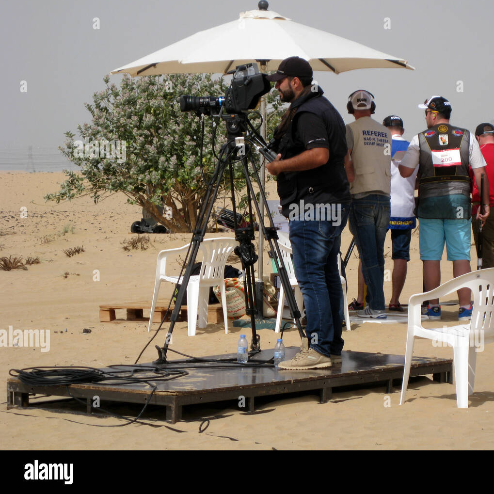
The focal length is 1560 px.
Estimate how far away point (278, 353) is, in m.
11.070
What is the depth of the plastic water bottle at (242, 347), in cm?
1115.6
